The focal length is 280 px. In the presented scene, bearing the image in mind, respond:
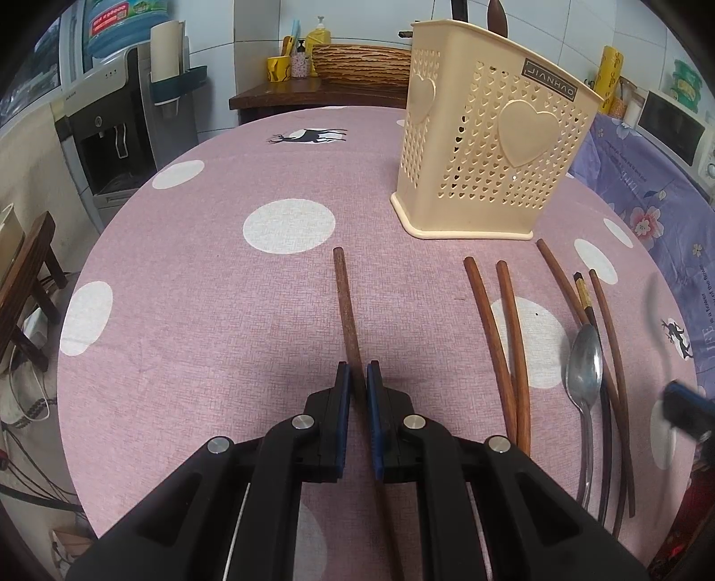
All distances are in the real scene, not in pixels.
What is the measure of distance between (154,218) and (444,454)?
0.281 m

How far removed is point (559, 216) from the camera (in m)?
0.263

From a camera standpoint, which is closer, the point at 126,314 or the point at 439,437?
the point at 439,437

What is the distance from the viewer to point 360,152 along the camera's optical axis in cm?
29.2

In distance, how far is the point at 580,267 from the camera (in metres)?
0.206

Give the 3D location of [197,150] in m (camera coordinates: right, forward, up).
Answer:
(-0.227, 0.295, 0.210)

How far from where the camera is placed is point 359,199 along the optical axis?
0.736 ft

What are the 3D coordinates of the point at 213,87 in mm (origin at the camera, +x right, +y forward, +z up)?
(-442, 558, 647)

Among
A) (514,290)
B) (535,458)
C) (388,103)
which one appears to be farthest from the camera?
(388,103)

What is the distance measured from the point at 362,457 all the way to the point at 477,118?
0.188 metres

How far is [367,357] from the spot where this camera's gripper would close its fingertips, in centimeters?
1.0

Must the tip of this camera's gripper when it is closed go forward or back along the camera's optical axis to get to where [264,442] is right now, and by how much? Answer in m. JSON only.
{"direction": "back", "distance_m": 0.062}

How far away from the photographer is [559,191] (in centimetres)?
31.6

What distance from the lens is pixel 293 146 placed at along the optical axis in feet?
0.969

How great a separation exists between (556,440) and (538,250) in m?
0.169

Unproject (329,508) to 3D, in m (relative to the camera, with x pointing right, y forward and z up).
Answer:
(-0.012, 0.091, -0.089)

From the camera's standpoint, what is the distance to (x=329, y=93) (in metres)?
0.561

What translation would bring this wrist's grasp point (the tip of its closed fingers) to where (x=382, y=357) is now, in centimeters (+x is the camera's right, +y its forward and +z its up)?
(1.3, 0.8, 0.5)

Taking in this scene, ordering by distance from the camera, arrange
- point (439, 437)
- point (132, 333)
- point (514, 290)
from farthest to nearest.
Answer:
point (514, 290) → point (132, 333) → point (439, 437)

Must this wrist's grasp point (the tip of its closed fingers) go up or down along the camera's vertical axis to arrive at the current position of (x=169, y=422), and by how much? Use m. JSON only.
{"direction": "down", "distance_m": 0.027}

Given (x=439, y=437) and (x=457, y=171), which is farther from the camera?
(x=457, y=171)

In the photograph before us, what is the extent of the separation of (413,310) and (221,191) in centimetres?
20.8

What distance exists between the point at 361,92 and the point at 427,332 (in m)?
0.701

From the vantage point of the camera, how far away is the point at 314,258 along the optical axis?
177 mm

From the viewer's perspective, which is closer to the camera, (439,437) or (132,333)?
(439,437)

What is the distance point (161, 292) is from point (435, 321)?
177 millimetres

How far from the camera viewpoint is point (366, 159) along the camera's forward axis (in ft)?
0.918
